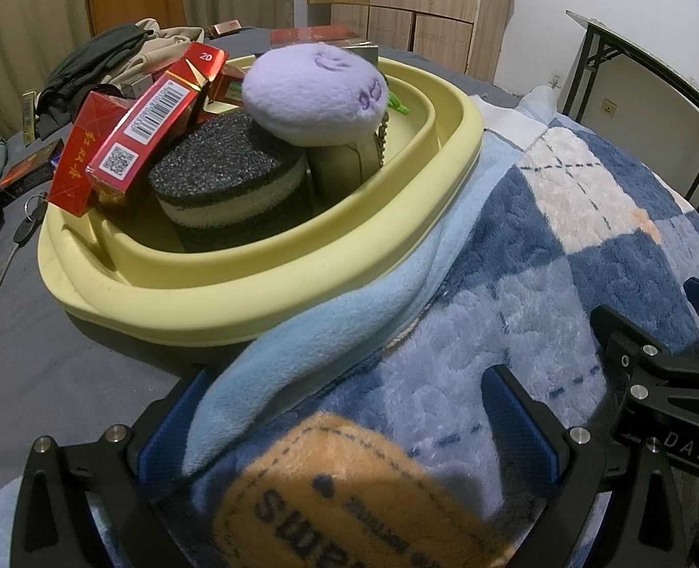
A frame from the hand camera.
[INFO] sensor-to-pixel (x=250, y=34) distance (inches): 15.9
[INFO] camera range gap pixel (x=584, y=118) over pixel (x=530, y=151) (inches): 43.5
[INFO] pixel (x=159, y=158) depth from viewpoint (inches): 3.9
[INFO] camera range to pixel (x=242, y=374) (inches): 3.1
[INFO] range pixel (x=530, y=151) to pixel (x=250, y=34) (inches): 20.3
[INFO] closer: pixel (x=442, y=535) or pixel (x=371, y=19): pixel (x=442, y=535)
